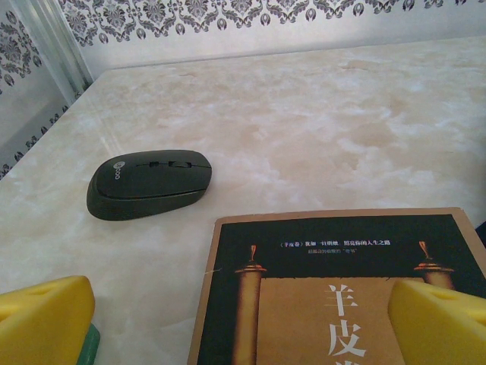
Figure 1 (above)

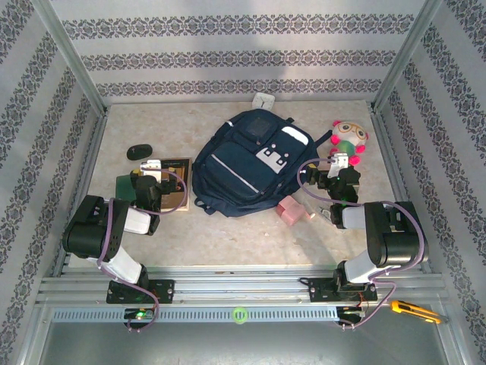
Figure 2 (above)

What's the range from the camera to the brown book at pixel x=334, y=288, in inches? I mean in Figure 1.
6 in

